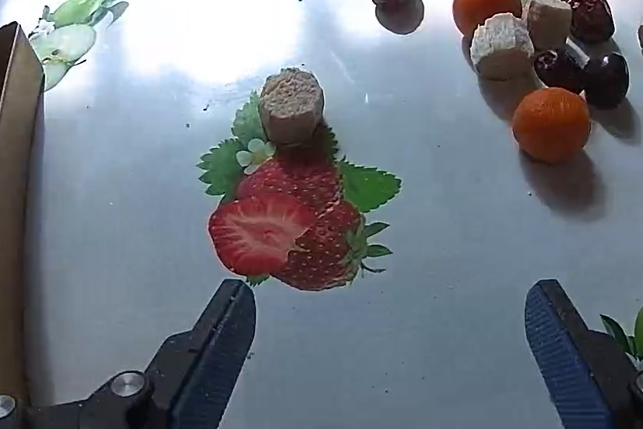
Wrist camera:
Q1. Wider than 0.039m? I mean the beige chunk at [291, 100].
A1. no

Q2. Any idea how far the tangerine at [550, 121] is from the beige chunk at [291, 100]? Reply in plain English.
A2. Roughly 0.101m in a straight line.

